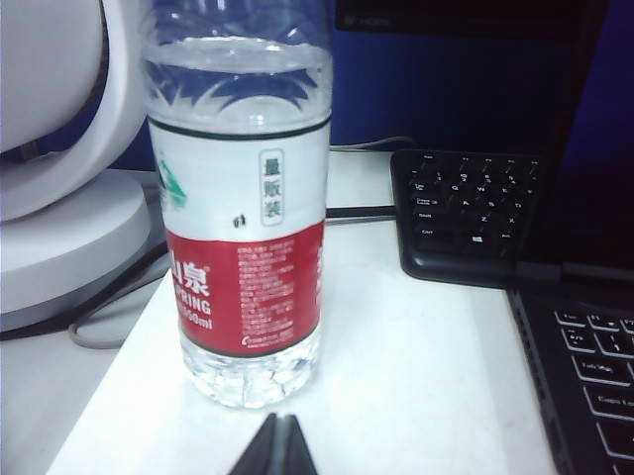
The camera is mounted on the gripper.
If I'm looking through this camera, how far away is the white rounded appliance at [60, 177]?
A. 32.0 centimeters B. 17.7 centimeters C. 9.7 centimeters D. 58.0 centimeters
A.
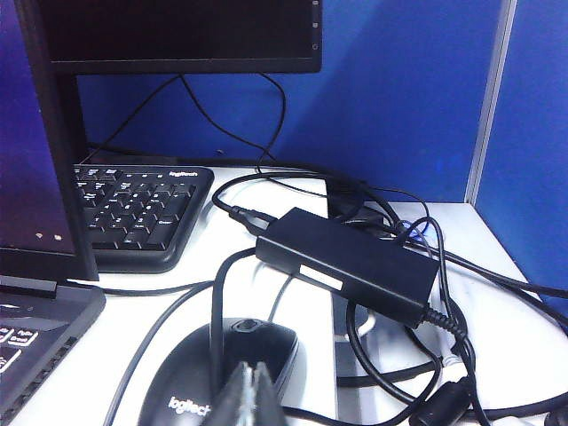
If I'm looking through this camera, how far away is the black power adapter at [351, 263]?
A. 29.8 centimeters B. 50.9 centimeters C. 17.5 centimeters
A.
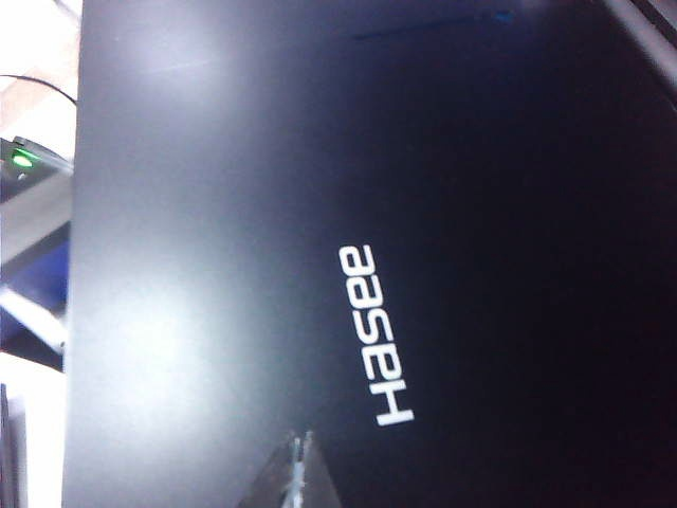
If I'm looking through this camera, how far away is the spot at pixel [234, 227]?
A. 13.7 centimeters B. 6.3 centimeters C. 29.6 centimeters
A.
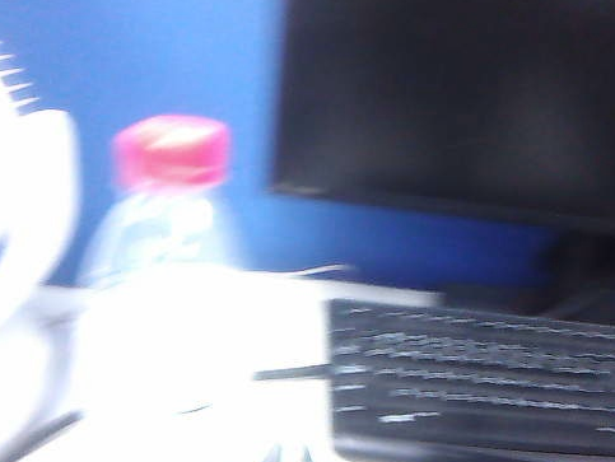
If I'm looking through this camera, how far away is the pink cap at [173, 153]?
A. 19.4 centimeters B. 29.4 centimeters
A.
